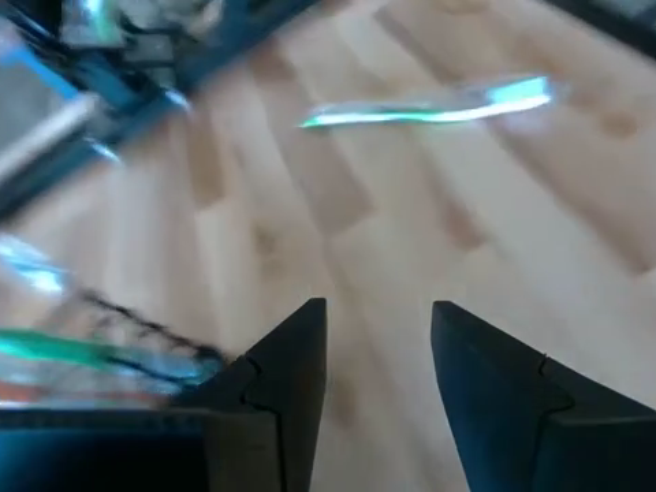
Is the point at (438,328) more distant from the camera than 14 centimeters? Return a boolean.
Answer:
False
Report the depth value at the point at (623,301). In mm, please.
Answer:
About 196 millimeters
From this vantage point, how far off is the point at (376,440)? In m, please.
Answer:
About 0.215 meters
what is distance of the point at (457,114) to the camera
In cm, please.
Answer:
About 29.7 centimeters
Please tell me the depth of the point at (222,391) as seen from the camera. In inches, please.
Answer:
About 2.5 inches
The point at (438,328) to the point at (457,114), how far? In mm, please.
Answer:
About 234 millimeters
